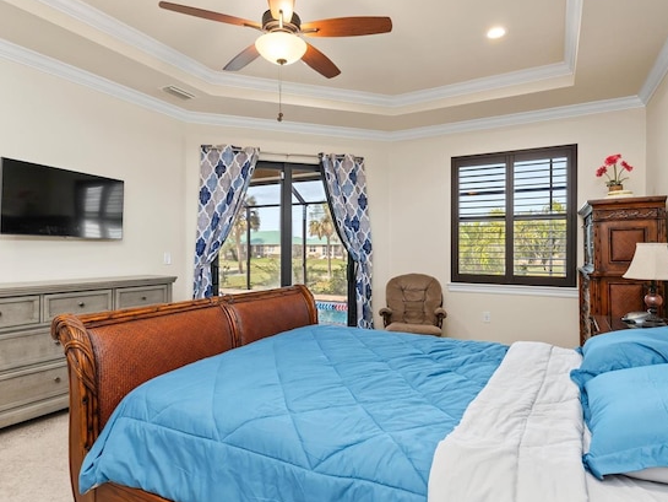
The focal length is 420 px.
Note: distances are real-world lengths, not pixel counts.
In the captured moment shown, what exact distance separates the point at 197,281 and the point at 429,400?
360 centimetres

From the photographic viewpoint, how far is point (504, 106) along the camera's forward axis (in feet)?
14.0

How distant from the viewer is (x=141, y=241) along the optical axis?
4268 mm

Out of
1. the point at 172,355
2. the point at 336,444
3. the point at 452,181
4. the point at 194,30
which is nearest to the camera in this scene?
the point at 336,444

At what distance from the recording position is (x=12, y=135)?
329 cm

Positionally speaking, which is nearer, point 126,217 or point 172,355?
point 172,355

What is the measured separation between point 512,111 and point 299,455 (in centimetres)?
429

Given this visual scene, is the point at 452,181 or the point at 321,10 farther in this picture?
the point at 452,181

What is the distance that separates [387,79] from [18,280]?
3612 mm

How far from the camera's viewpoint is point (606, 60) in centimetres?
323

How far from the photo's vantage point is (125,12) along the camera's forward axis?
3081mm

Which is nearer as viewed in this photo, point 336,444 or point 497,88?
point 336,444

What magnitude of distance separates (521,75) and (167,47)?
10.5 feet

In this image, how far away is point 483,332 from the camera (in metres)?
4.77

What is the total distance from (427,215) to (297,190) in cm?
162

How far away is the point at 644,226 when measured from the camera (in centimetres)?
310

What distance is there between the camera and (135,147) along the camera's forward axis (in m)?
4.20

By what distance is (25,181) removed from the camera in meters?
3.25

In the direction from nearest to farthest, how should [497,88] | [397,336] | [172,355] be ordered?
[172,355]
[397,336]
[497,88]

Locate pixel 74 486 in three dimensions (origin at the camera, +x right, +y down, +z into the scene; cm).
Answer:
(-110, 100, 185)

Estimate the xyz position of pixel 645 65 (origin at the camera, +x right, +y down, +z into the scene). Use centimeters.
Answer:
(252, -150, 328)

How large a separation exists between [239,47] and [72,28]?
1191 millimetres

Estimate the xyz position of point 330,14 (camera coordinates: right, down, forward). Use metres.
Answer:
(-0.02, -1.76, 3.11)
